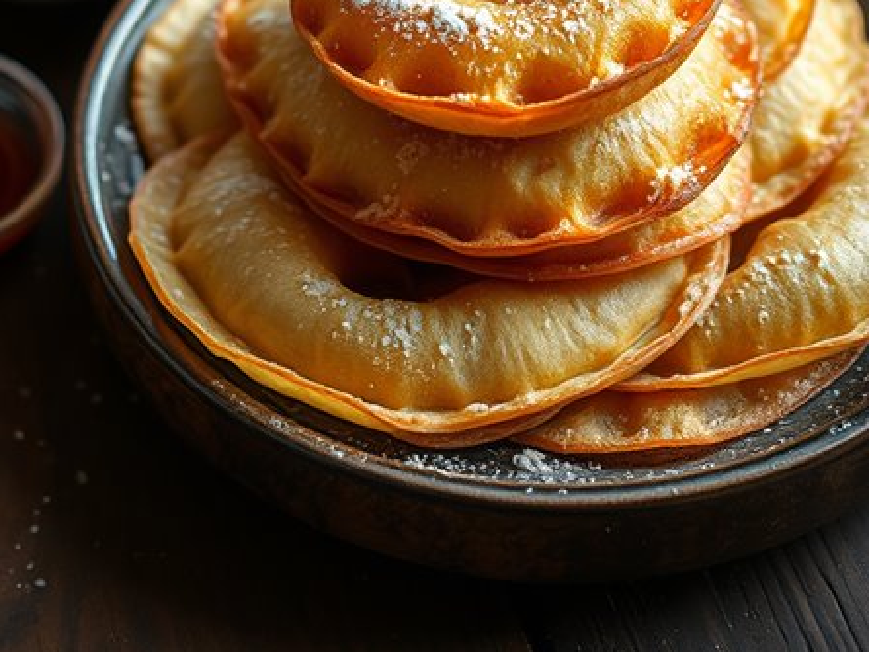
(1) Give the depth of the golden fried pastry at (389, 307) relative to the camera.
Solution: 56.7 centimeters
